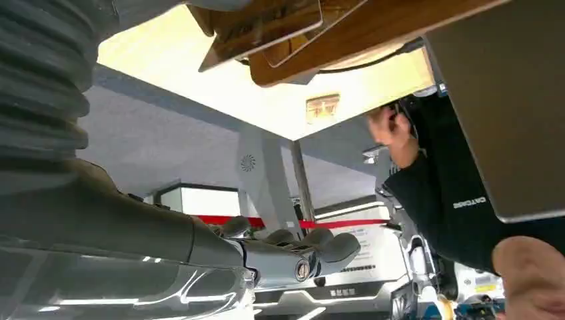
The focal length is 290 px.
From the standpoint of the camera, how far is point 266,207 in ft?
4.644

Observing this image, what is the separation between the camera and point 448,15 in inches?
5.33

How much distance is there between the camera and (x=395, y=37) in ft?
0.465
